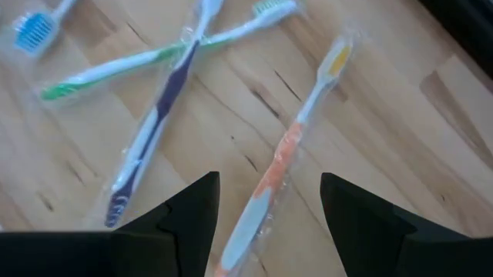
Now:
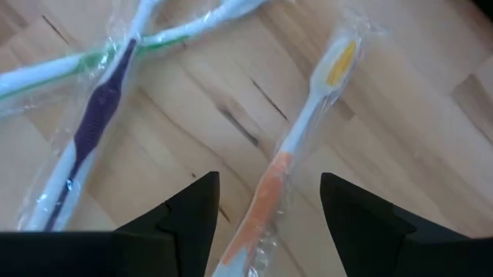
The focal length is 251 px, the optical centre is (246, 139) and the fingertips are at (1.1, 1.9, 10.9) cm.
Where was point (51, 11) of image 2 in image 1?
[132, 20]
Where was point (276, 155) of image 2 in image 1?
[291, 126]
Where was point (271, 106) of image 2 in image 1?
[288, 90]
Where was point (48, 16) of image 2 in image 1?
[130, 23]
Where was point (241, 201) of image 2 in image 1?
[265, 156]
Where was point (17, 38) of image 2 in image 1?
[110, 38]
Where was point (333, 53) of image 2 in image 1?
[334, 53]
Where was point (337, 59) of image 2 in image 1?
[336, 57]
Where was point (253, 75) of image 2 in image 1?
[276, 68]
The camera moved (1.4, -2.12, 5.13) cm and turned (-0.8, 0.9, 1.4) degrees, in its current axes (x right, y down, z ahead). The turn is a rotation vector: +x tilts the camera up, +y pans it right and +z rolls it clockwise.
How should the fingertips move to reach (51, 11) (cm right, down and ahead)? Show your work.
Match in image 1: (132, 20)
Lens distortion: small
Without the rotation = (132, 20) rotated by (0.8, -0.9, -1.4) degrees = (123, 18)
Parallax in x = 123 - 51 = 72 px
Pixels from centre = 123 - 246 = -123 px
Depth = (focal length * move right - pixels from centre * move ahead) / parallax = (251 * 1.4 - (-123) * 5.13) / 72 = (351.4 - (-630.99)) / 72 = 982.39 / 72 = 13.6 cm
Right of the camera = (x - centre x) * depth / focal length = (51 - 246) * 13.6 / 251 = -10.6 cm
Down from the camera = (y - centre y) * depth / focal length = (11 - 139) * 13.6 / 251 = -6.9 cm
From the fingertips = (right, down, depth) - fingertips = (-10.6, -6.9, 13.6) - (1.1, 1.9, 10.9) = (-11.7, -8.8, 2.7) cm
If I closed now, would that point be between the fingertips? no
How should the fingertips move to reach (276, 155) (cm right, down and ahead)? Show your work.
Match in image 1: (291, 126)
Lens distortion: small
Without the rotation = (291, 126) rotated by (0.8, -0.9, -1.4) degrees = (287, 121)
Parallax in y = 121 - 155 = -34 px
Pixels from centre = 121 - 139 = -18 px
Depth = (focal length * move down - pixels from centre * move ahead) / parallax = (251 * (-2.12) - (-18) * 5.13) / (-34) = (-532.12 - (-92.34)) / (-34) = -439.78 / (-34) = 12.9 cm
Right of the camera = (x - centre x) * depth / focal length = (276 - 246) * 12.9 / 251 = 1.5 cm
Down from the camera = (y - centre y) * depth / focal length = (155 - 139) * 12.9 / 251 = 0.8 cm
From the fingertips = (right, down, depth) - fingertips = (1.5, 0.8, 12.9) - (1.1, 1.9, 10.9) = (0.4, -1.1, 2.0) cm
If I closed now, would that point be between the fingertips? no
